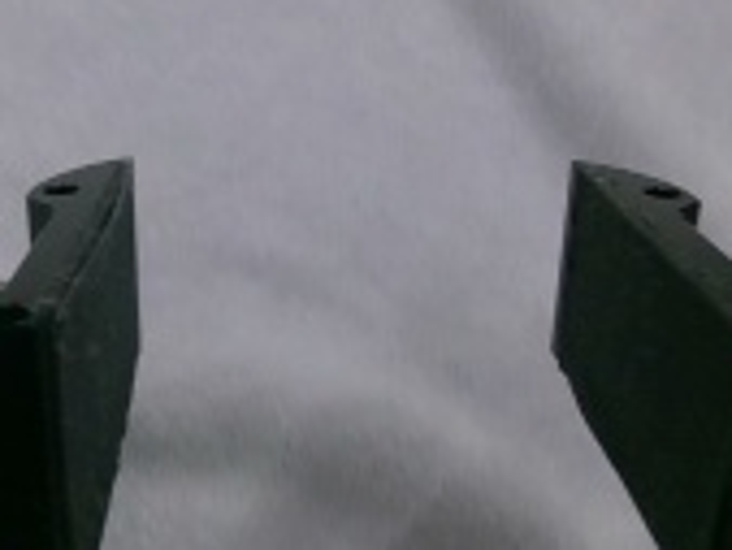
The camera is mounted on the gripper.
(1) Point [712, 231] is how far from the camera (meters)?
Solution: 0.163
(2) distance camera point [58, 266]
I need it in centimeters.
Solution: 7.8
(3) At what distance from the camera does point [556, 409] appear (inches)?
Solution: 5.6
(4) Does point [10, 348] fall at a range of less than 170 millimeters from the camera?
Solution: yes
